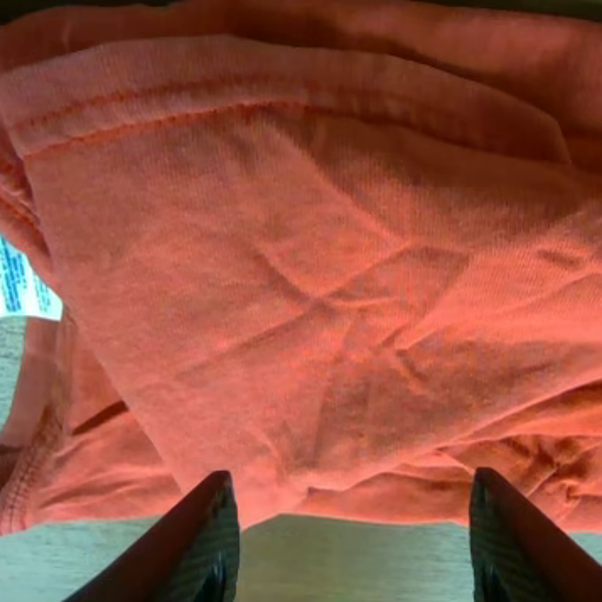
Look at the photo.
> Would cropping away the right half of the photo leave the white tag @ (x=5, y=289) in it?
yes
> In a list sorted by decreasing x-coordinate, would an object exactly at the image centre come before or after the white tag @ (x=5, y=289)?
before
